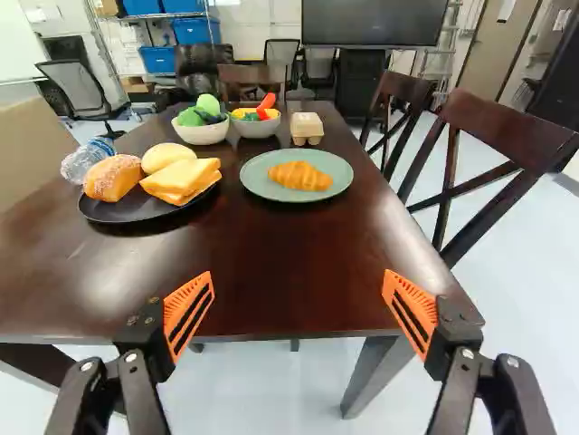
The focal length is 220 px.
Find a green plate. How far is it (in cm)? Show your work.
Position in the image: (262, 187)
Edges: (240, 175), (353, 175)
Span in pixels = 353 - 240 = 113 px
Physical span: about 24.8 cm
Distance = focal length * physical span / span in pixels = 220 * 24.8 / 113 = 48.3 cm
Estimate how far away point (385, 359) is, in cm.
36.5
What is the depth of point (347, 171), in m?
0.489
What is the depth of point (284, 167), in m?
0.456
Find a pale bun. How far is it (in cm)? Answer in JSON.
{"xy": [166, 158], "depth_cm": 46.2}
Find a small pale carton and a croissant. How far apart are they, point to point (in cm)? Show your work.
Small pale carton: at (306, 125), depth: about 61.7 cm
Croissant: at (300, 174), depth: about 43.8 cm
Difference across the image: about 18.4 cm
Depth difference = 61.7 - 43.8 = 17.9 cm
Total distance = sqrt(difference across the image^2 + depth difference^2) = sqrt(18.4^2 + 17.9^2) = 25.7 cm
